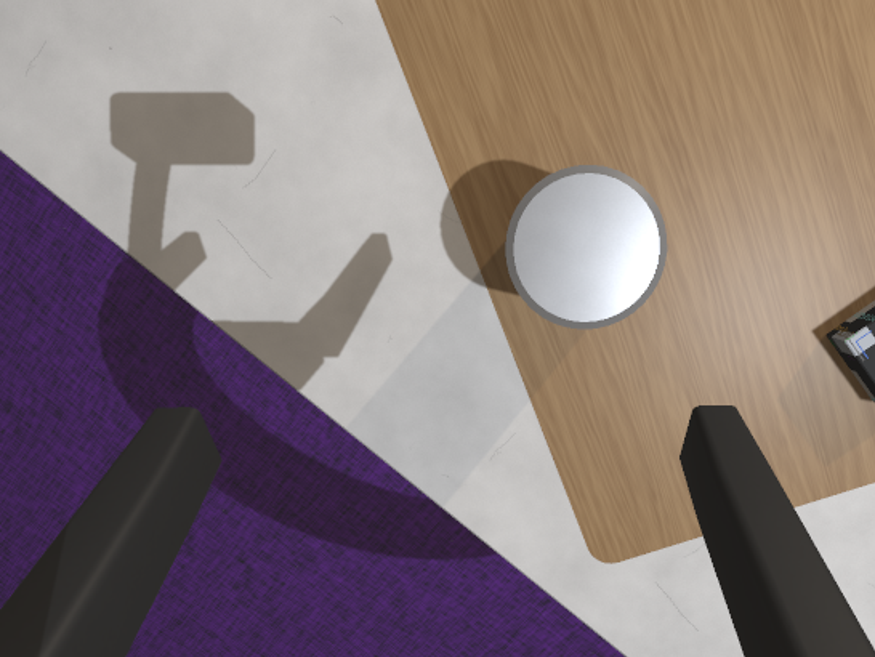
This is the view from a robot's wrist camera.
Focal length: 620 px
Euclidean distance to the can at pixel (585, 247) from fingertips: 0.19m
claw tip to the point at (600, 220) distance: 0.19m
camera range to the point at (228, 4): 0.37m
